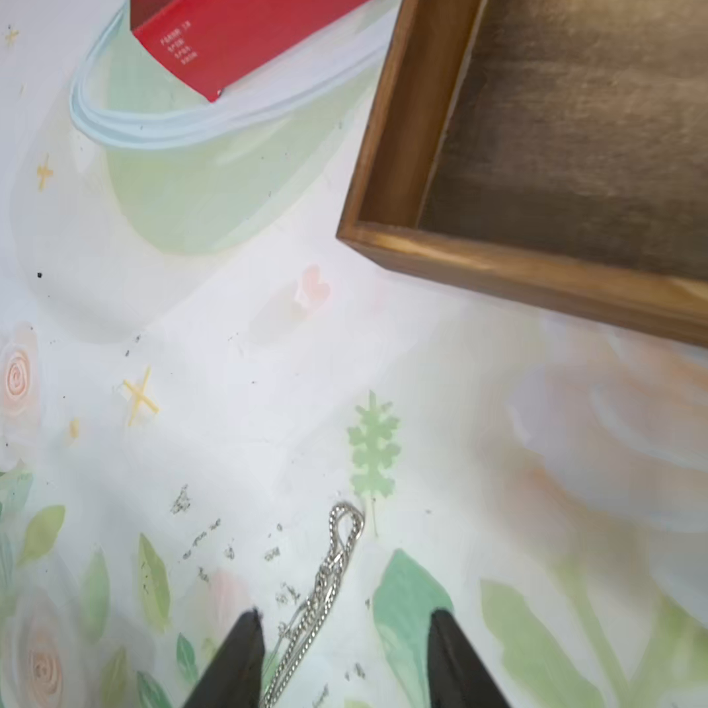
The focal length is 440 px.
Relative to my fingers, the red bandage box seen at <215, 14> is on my left.
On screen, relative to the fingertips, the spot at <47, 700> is lower.
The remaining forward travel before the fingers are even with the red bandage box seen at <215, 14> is 0.152 m.
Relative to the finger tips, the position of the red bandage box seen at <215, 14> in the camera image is higher.
